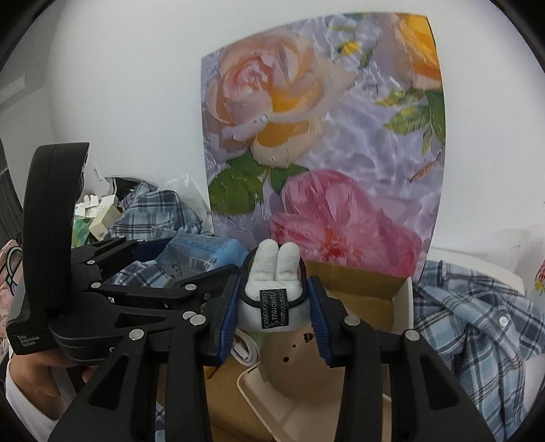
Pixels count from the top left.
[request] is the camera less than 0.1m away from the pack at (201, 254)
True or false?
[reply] False
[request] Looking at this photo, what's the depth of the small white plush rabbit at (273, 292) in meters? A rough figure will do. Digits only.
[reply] 0.10
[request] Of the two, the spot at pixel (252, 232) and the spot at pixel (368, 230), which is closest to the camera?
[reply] spot at pixel (368, 230)
